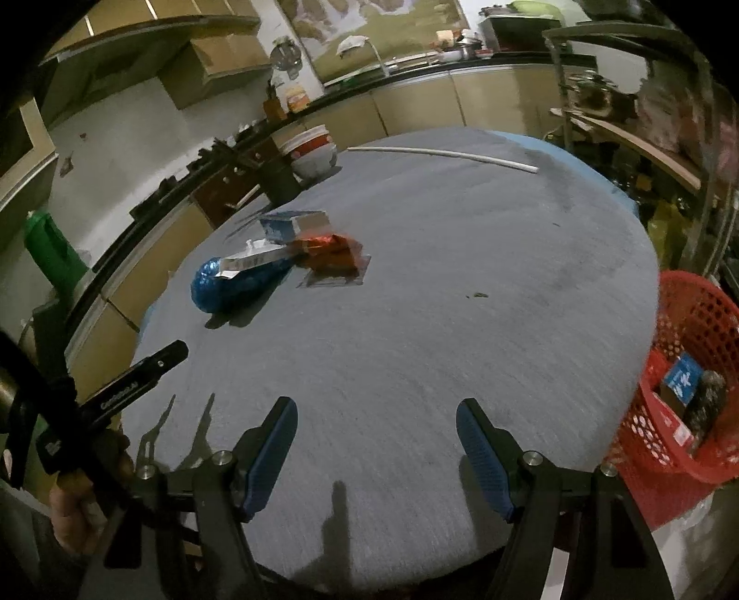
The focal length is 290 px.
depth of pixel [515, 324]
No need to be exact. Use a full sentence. From the lens, pixel [515, 324] is about 18 centimeters away.
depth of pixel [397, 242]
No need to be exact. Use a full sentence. From the lens, pixel [397, 242] is about 29 centimeters away.
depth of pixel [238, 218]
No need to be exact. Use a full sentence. From the lens, pixel [238, 218] is about 64 centimeters away.
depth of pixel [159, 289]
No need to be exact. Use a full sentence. From the lens, pixel [159, 289] is about 61 centimeters away.
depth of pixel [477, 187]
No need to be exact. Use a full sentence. From the lens, pixel [477, 187] is about 32 centimeters away.
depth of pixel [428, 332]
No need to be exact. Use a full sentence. From the lens, pixel [428, 332] is about 21 centimeters away.
